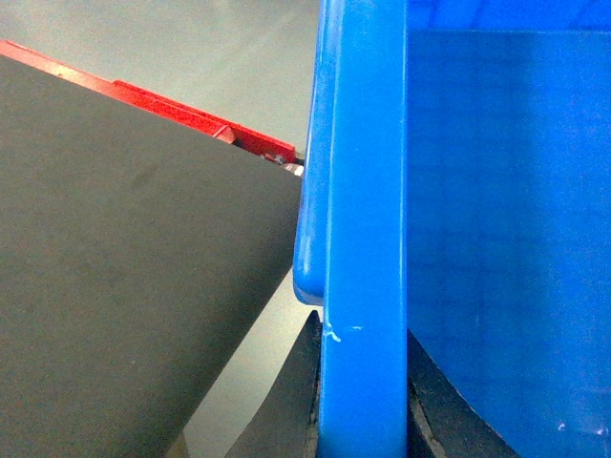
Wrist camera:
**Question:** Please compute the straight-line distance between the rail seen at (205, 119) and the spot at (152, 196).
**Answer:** 8.1 inches.

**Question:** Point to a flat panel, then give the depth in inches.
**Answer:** (123, 287), 14.7 inches

